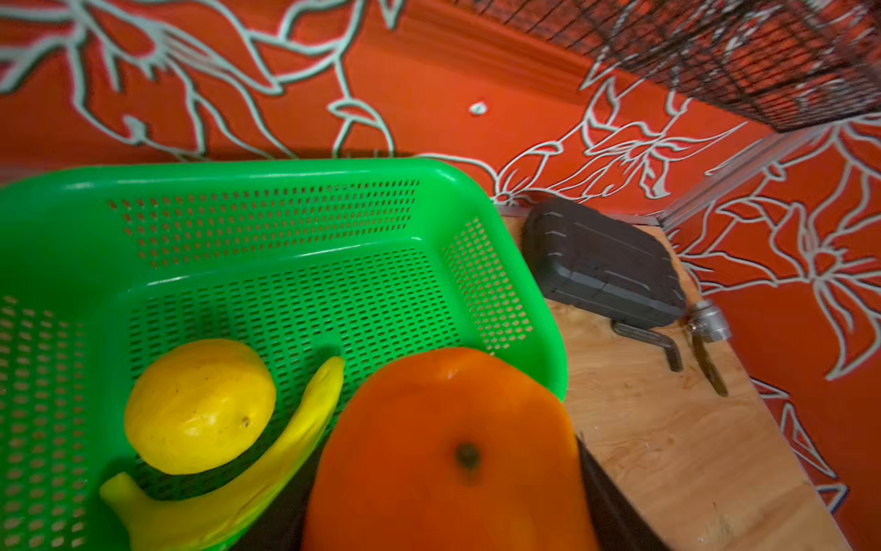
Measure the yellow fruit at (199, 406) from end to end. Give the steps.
True size ~ 7.5 cm
Opposite edges: (163, 356), (235, 457)
Apparent size = sqrt((235 - 163)**2 + (457 - 356)**2) = 124 px
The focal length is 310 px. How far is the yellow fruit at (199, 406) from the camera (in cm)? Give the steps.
Distance from the camera = focal length * true size / apparent size = 310 * 7.5 / 124 = 18.8 cm
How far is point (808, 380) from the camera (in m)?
0.54
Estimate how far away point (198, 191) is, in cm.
23.7
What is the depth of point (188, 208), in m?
0.24
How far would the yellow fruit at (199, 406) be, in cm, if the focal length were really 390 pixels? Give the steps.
Distance from the camera = focal length * true size / apparent size = 390 * 7.5 / 124 = 23.6 cm
